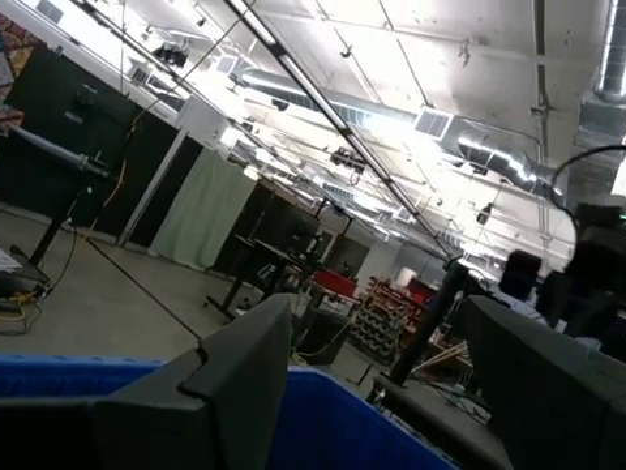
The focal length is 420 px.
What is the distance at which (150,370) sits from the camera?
40.8 centimetres

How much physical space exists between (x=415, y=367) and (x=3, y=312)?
2.522m

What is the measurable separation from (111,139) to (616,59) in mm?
3149

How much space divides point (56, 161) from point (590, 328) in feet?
10.654

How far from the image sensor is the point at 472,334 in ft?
0.321

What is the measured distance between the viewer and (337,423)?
2.079 ft

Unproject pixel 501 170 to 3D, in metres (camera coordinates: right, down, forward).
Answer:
(1.635, -0.560, 3.553)

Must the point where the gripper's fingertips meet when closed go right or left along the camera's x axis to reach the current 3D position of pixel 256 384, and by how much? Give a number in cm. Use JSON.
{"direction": "left", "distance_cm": 2.8}

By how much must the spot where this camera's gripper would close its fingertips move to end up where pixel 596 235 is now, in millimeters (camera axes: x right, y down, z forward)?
(332, -19, 386)

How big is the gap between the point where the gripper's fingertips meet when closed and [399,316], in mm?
5351

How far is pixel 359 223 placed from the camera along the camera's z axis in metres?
5.838

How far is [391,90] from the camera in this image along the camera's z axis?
13.606ft

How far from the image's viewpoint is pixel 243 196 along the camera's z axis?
18.498ft

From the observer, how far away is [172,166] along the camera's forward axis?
17.342 ft

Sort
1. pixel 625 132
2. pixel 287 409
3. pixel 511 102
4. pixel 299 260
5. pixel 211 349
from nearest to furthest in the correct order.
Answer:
pixel 211 349 < pixel 287 409 < pixel 625 132 < pixel 511 102 < pixel 299 260

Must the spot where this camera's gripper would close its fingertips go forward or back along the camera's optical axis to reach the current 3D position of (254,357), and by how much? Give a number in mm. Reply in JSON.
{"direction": "back", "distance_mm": 35}

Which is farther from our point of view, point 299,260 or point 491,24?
point 299,260

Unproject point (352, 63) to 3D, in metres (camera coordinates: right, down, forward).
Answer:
(0.388, -1.651, 4.056)

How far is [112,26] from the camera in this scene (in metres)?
4.767

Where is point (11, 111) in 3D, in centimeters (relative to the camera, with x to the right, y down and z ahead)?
(-188.1, -77.0, 275.6)

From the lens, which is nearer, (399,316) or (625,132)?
(625,132)

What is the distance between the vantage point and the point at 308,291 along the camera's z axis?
4.897 meters

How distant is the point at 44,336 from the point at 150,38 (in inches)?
155.97

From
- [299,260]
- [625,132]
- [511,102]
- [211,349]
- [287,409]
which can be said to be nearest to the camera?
[211,349]

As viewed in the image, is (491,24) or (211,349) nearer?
(211,349)

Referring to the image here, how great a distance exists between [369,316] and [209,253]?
221.4cm

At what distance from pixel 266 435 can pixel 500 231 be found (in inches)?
230.51
